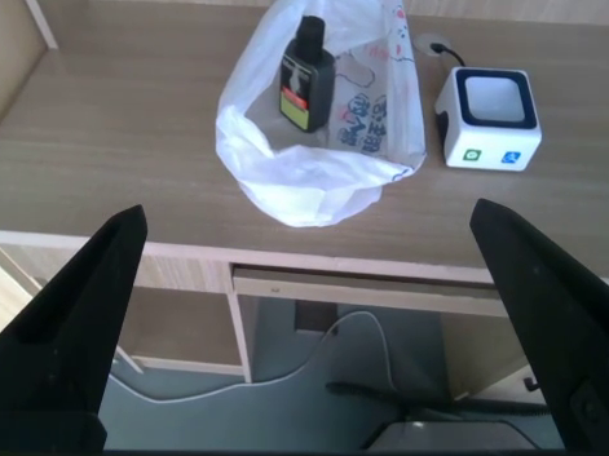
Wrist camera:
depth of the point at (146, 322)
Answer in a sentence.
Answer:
In camera coordinates, the point at (146, 322) has a depth of 100.9cm.
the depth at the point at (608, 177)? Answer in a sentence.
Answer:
Seen from the camera, the point at (608, 177) lies at a depth of 55.7cm.
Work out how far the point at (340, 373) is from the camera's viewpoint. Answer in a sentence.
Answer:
The estimated depth of the point at (340, 373) from the camera is 109.1cm.
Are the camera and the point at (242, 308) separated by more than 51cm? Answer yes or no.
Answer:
Yes.
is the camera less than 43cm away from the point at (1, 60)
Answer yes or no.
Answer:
No.
